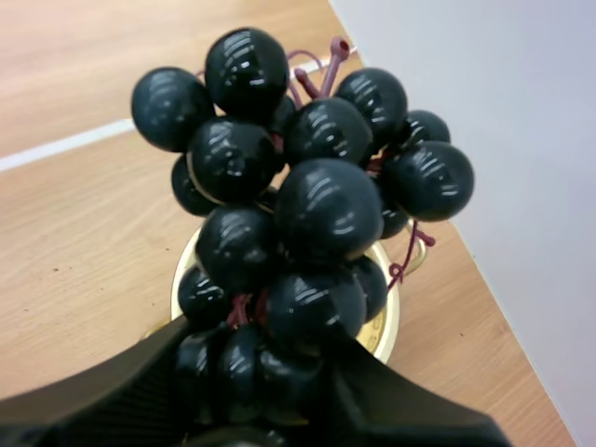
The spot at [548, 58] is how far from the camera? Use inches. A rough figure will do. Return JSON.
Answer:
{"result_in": 9}
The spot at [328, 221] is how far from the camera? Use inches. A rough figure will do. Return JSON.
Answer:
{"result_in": 3}
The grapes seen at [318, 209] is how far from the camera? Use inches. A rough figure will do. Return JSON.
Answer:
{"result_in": 3}
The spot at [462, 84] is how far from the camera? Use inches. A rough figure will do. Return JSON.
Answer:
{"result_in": 12}
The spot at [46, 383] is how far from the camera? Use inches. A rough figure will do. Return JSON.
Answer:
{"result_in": 11}
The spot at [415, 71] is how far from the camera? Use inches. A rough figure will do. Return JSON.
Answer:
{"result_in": 14}
